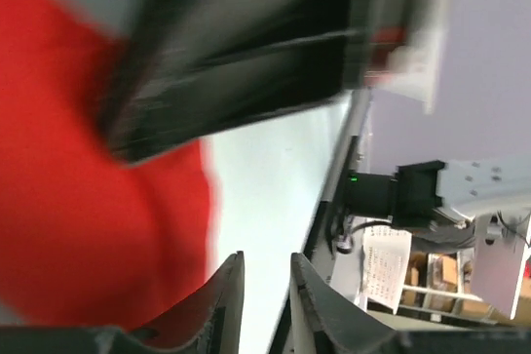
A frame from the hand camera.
[request] left or right for the napkin at (x=53, y=175)
Answer in JSON.
[reply] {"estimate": "left"}
